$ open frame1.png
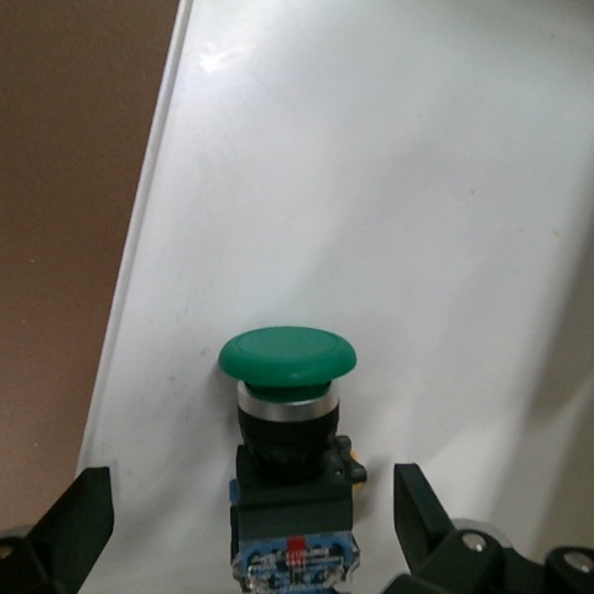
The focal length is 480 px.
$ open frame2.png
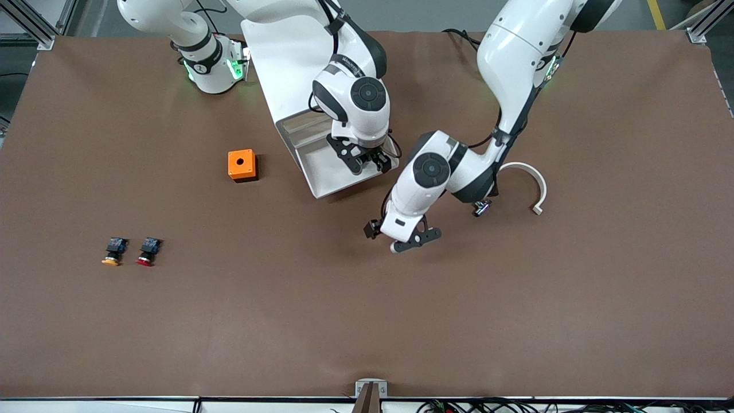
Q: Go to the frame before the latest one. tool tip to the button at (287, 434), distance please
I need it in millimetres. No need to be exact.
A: The gap is 47mm.
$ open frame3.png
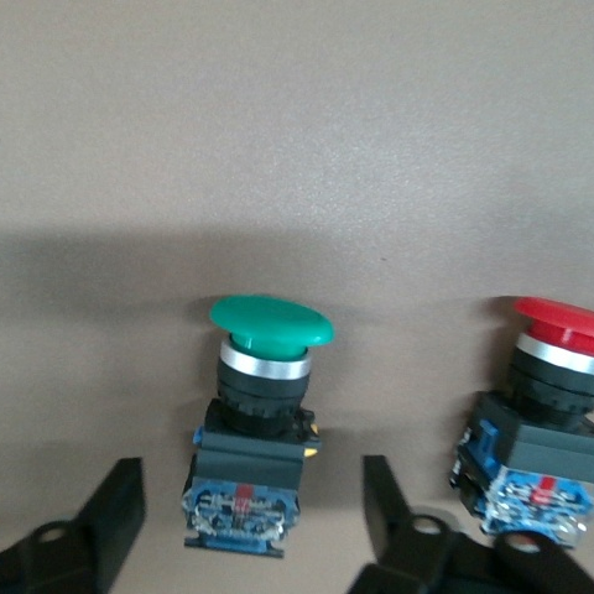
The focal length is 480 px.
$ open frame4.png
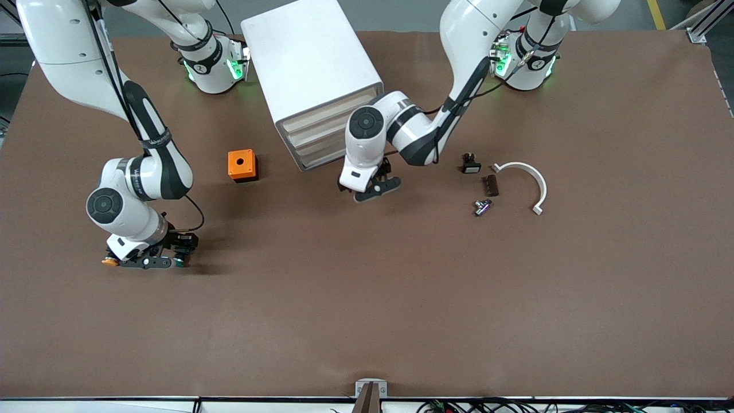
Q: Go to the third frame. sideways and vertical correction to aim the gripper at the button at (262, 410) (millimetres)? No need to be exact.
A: 4mm right and 28mm up in the gripper frame.
